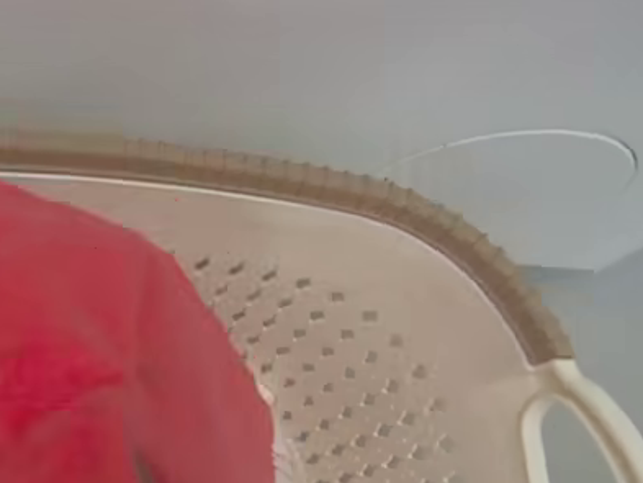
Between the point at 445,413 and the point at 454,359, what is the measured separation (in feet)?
0.067

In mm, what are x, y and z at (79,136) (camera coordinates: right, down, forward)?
(-80, -37, 269)

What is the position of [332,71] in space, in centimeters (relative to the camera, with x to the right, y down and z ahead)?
(0.2, -5.5, 28.5)

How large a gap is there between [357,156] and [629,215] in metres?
0.146

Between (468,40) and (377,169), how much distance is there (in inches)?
2.87

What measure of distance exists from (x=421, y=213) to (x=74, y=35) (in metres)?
0.124

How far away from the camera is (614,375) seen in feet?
1.670

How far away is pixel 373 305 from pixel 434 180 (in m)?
0.074

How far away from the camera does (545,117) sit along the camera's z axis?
1.079 feet

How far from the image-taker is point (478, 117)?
323 millimetres

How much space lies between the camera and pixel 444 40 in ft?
0.920

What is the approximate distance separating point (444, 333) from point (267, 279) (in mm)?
63

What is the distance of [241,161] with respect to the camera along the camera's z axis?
0.901ft

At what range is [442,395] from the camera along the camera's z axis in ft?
1.002

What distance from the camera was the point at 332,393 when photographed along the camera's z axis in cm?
34.0

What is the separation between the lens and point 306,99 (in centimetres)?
29.5

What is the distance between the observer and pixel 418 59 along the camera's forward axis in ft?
0.941

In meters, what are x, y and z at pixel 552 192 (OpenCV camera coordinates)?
(0.092, -0.019, 0.384)
